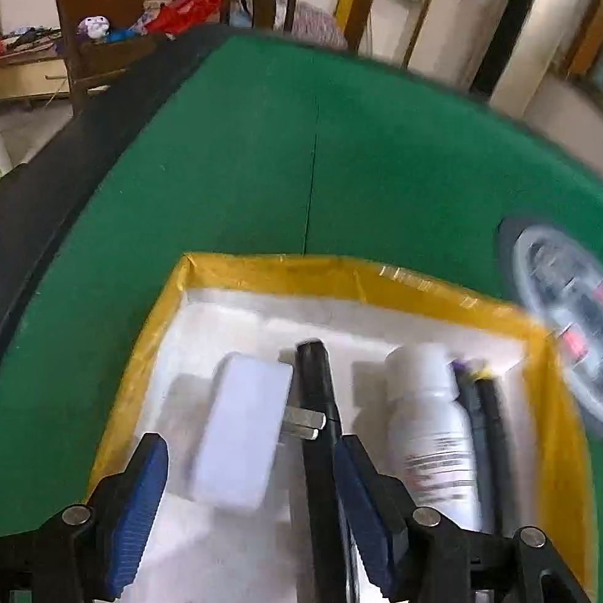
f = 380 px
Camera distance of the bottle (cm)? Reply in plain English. It's roughly 12.9 cm from the lens.
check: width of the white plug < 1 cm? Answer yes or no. no
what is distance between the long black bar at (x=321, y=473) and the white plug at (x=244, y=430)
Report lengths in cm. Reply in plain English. About 3.8 cm, straight-line.
